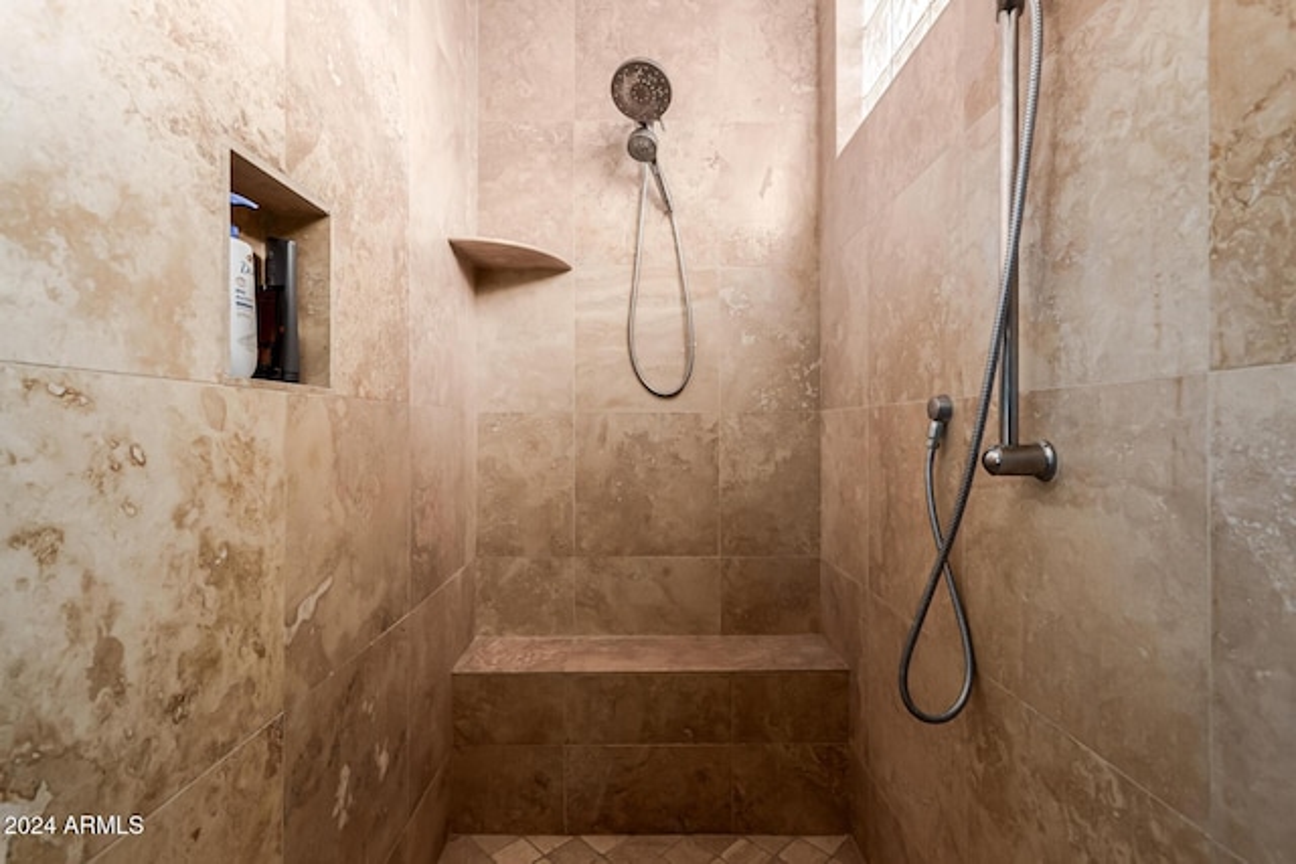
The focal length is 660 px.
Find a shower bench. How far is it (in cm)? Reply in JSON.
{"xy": [649, 733], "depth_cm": 165.9}
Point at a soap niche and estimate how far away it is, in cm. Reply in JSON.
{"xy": [308, 255], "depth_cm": 107.4}
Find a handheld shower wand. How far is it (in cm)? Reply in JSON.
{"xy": [640, 146], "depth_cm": 176.2}
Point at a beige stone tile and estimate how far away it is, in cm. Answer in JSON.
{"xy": [1108, 577], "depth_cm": 88.2}
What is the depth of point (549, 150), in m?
1.85
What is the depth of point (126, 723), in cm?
76.3
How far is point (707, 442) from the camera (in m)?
1.88
